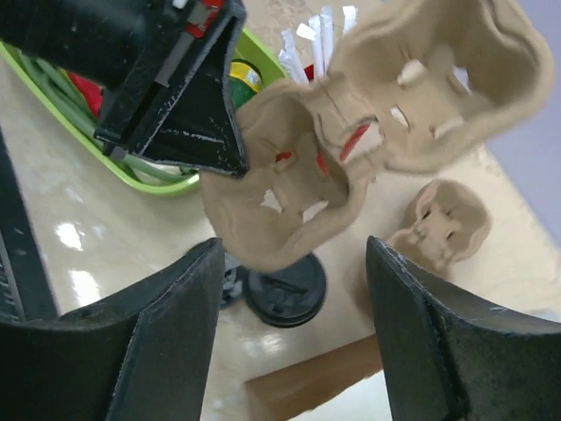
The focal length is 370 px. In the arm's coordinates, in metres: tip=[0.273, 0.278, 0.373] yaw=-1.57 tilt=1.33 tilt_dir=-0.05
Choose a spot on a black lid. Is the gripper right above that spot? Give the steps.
Black lid: at (285, 297)
Going straight down, the gripper lands at: (243, 334)
Gap right in the picture ≈ 0.034 m
Gap up in the picture ≈ 0.023 m
Picture right, in the arm's axes = (cos(yaw), sin(yaw)) = (cos(-1.57), sin(-1.57)) = (0.001, -1.000)
Picture up, in the arm's axes = (-sin(yaw), cos(yaw)) = (1.000, 0.001)
Move = gap right · picture right + gap up · picture up = 0.034 · (0.001, -1.000) + 0.023 · (1.000, 0.001) = (0.023, -0.034) m
New position = tip + move = (0.273, 0.278) + (0.023, -0.034) = (0.296, 0.244) m
Distance to move = √(0.023² + (-0.034)²) = 0.041 m
Lined up (within 0.02 m)? 0.041 ≥ 0.02, so no
